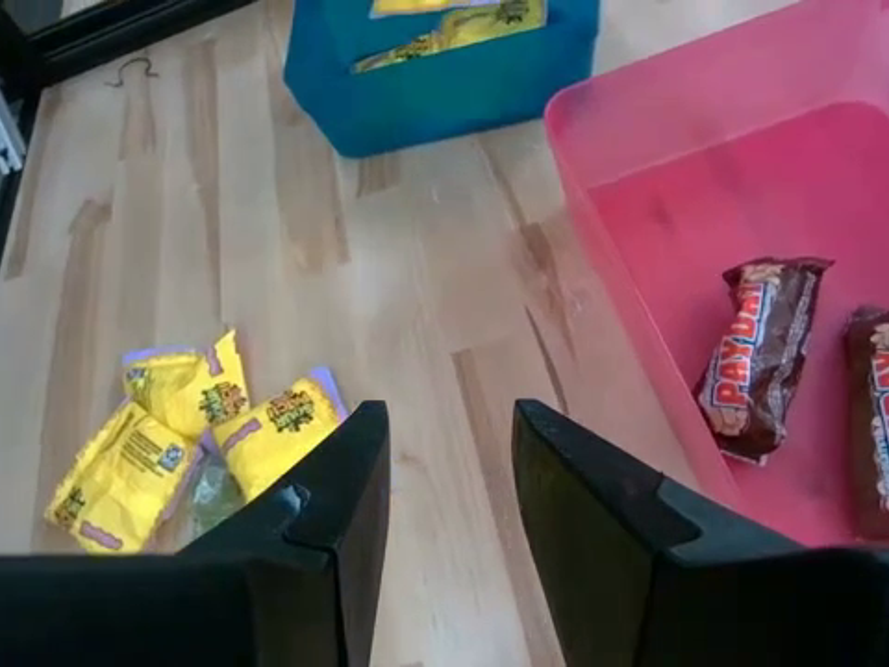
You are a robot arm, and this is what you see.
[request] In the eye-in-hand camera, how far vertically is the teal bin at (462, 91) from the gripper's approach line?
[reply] up by 6 centimetres
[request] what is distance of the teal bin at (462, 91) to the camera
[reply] 36 centimetres
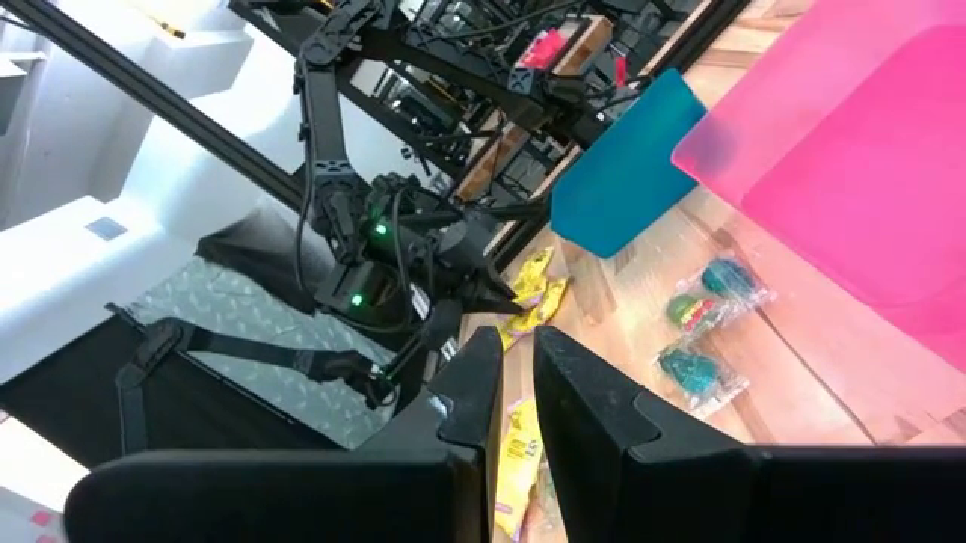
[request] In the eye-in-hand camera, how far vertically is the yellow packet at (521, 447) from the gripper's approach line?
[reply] down by 22 centimetres
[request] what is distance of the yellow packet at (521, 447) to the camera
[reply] 40 centimetres
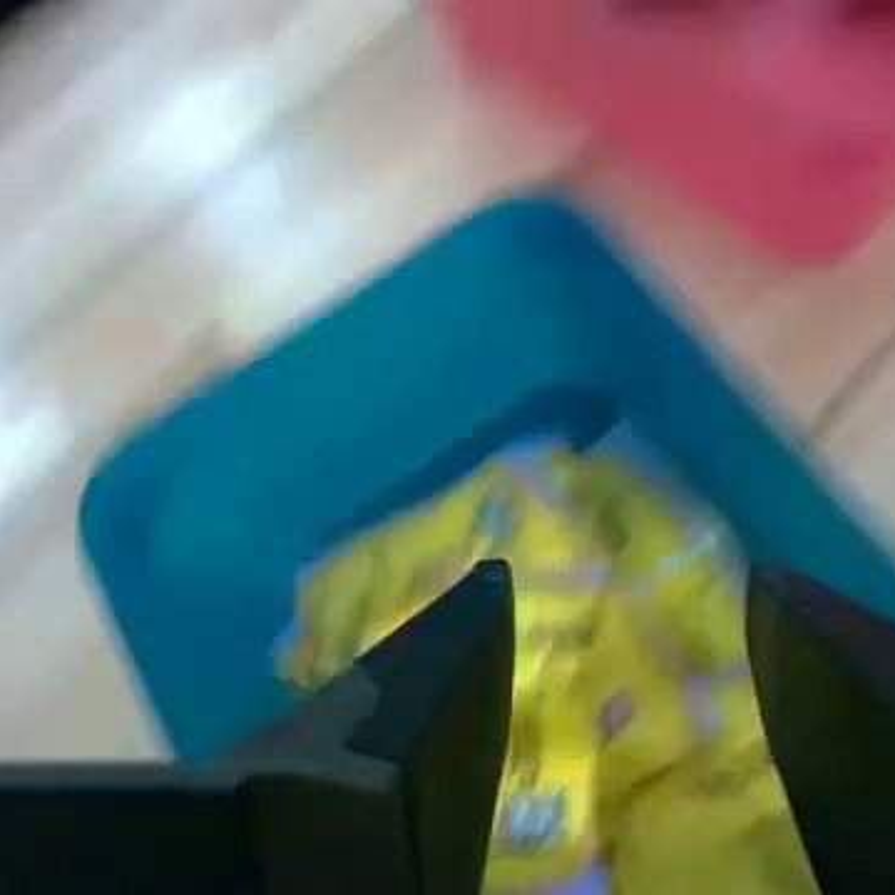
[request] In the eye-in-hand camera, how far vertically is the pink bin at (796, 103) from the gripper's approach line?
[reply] up by 7 centimetres
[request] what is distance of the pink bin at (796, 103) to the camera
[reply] 26 centimetres
